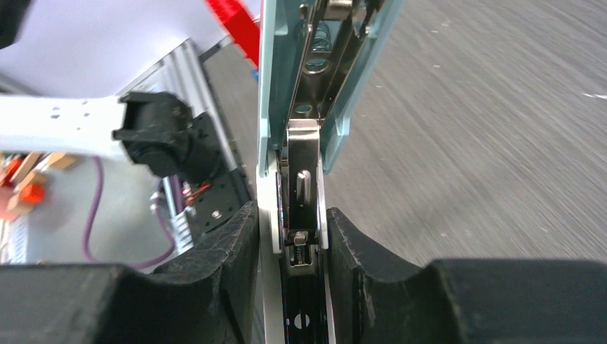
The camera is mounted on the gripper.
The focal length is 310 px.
Estimate the camera's range to pixel (109, 165). [mm] A rough figure will do. Number only. -> 580
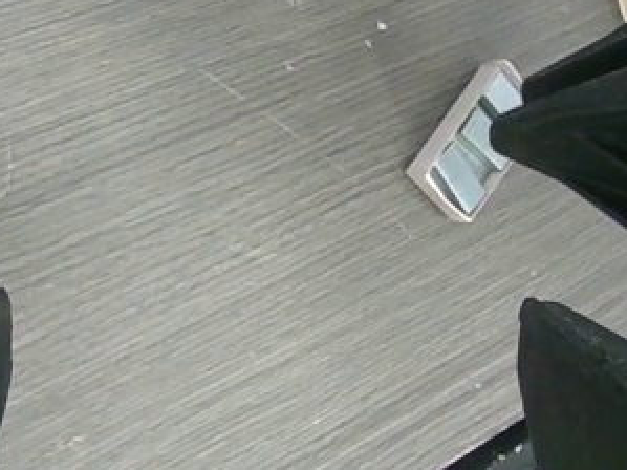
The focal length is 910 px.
Estimate the camera's range to pixel (305, 219). [mm] A rough figure will do. Number only. -> 328
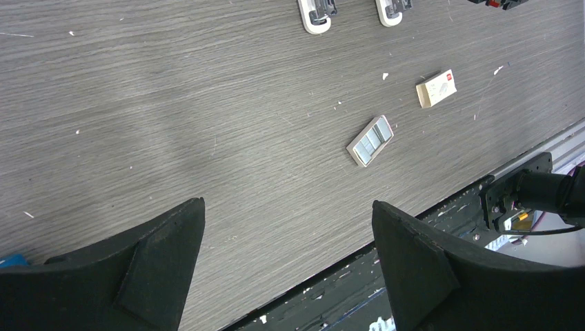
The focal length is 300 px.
Estimate the camera's range to pixel (46, 121). [mm] A rough figure will do. Number only. -> 217
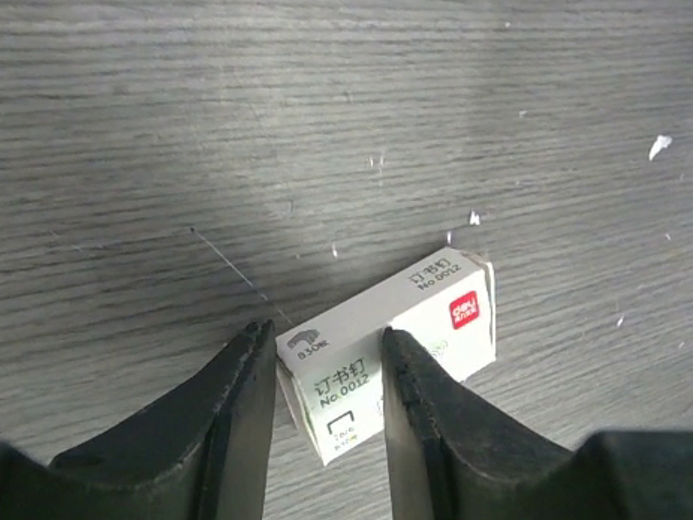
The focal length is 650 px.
Estimate the camera's range to pixel (551, 337). [mm] A rough figure will do. Number only. -> 211
